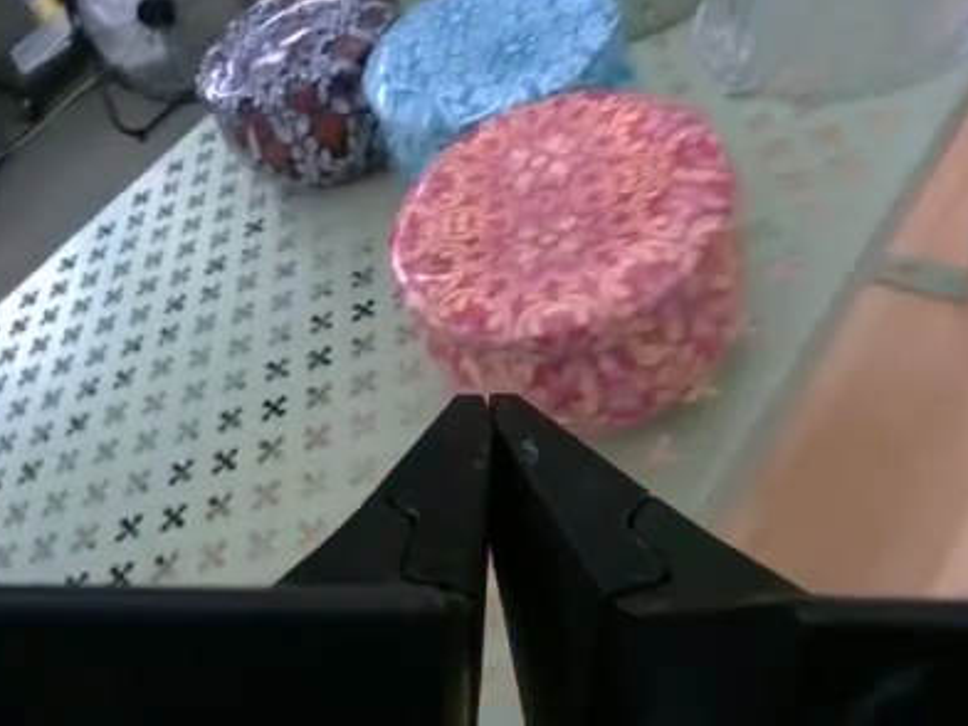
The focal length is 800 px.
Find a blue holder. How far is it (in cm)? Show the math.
Position in the image: (512, 38)
Edge pixels: (374, 108), (618, 1)
Span in the image = sqrt((618 - 374)**2 + (108 - 1)**2) = 266 px
Physical span ~ 6.1 cm
Depth = focal length * physical span / span in the image = 800 * 6.1 / 266 = 18.3 cm
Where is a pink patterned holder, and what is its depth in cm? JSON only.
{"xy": [566, 245], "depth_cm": 12.1}
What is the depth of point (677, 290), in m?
0.11
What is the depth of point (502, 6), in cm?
19.4
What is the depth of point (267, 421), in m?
0.19
